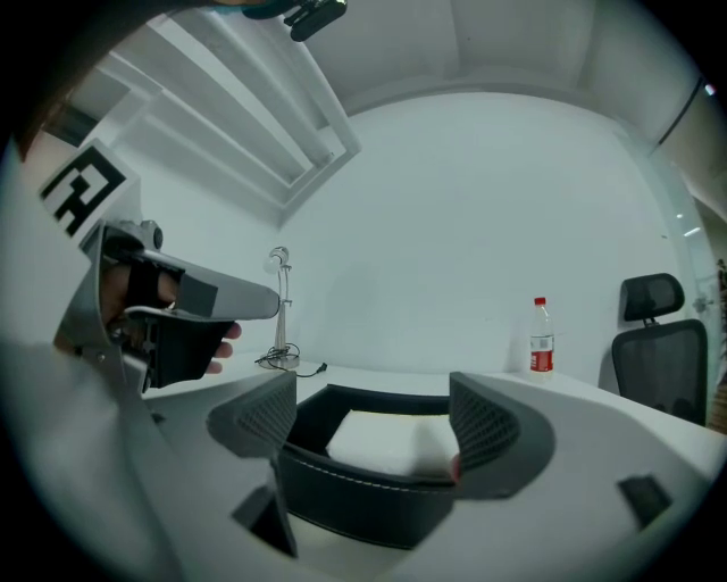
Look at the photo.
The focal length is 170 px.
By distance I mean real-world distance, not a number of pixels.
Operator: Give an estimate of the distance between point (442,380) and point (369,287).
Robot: 41.2 cm
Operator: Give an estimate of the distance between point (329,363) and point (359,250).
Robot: 48.7 cm
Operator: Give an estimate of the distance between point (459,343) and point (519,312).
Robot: 23.3 cm
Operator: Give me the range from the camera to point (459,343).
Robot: 50.9 cm
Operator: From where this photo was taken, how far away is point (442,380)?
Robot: 46.0 cm
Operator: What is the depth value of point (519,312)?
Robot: 45.1 cm
